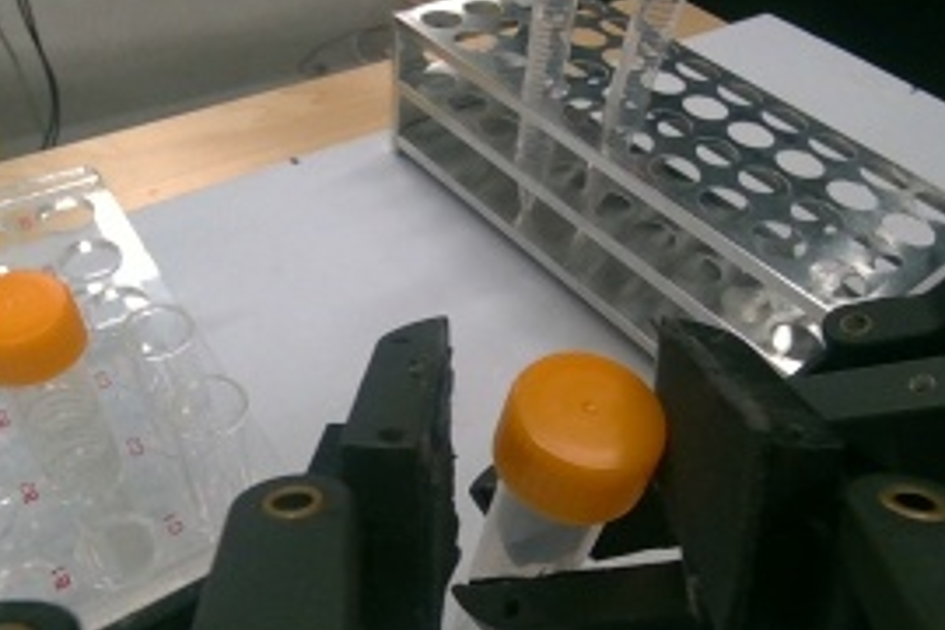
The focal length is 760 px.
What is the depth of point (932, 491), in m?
0.069
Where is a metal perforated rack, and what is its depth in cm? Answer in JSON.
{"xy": [750, 222], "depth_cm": 26.0}
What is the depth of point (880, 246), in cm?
25.7
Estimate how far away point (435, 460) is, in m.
0.082
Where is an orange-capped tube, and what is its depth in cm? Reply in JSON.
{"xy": [582, 428], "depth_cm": 9.0}
